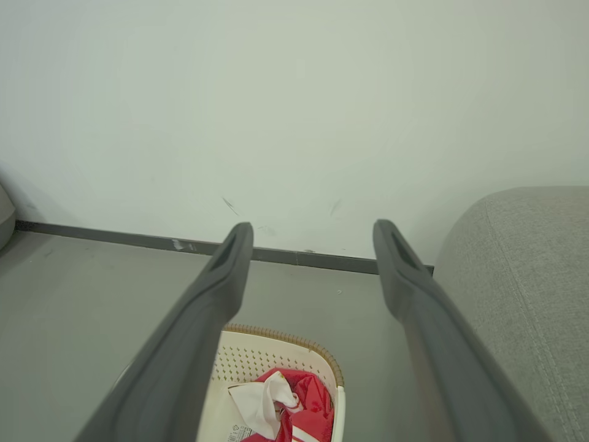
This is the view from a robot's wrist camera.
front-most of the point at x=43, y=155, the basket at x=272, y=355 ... The basket at x=272, y=355.
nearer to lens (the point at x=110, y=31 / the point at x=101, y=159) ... The point at x=110, y=31.
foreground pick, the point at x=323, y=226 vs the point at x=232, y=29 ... The point at x=232, y=29.
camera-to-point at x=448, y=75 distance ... 43.9 cm.
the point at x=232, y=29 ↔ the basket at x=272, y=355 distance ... 52.8 cm.
